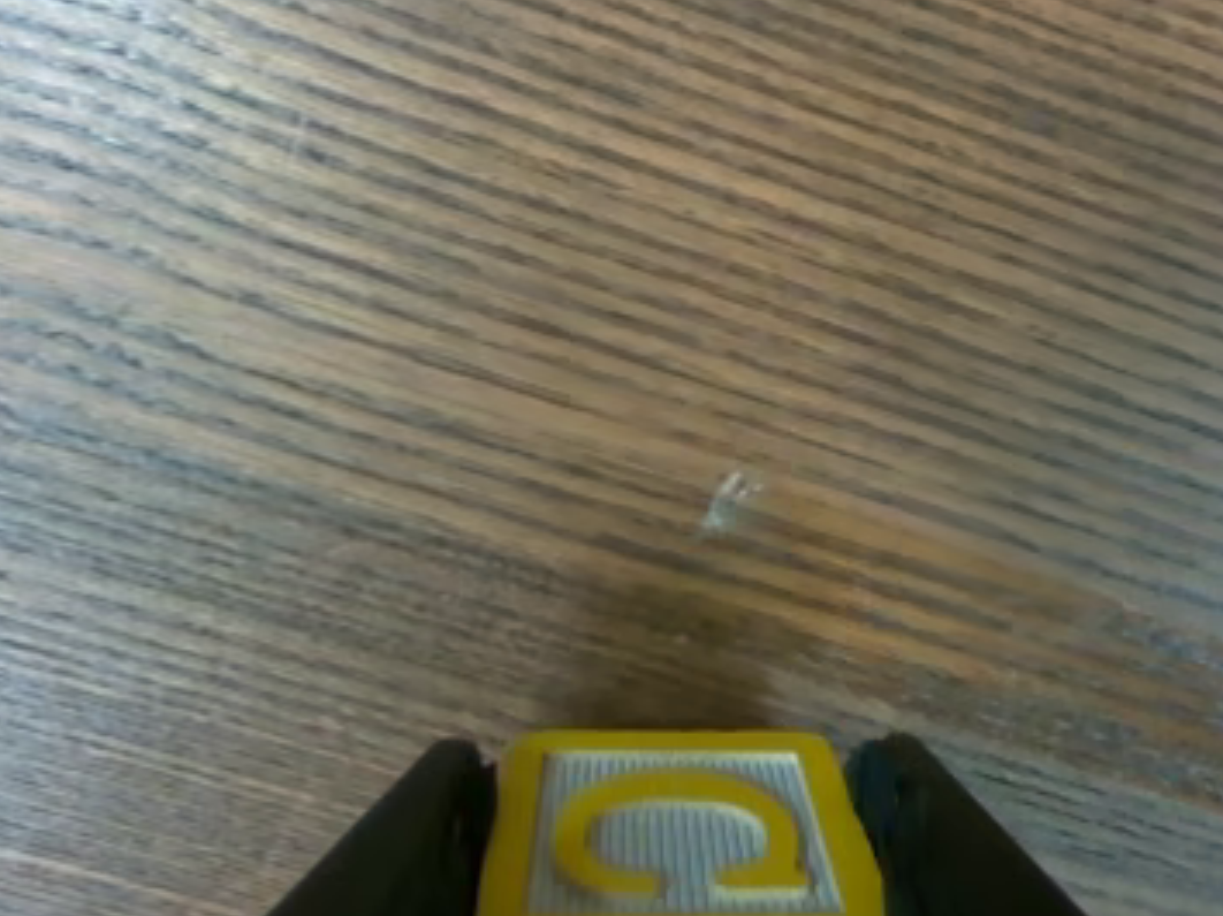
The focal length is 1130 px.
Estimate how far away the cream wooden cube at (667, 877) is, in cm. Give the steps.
Actual span ≈ 2.9 cm
Opposite edges: (485, 877), (879, 877)
Span in the image = 879 - 485 = 394 px
Distance from the camera = focal length × actual span / span in the image = 1130 × 2.9 / 394 = 8.3 cm
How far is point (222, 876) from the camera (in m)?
0.113
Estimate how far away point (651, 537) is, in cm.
10.7
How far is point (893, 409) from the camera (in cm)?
10.6
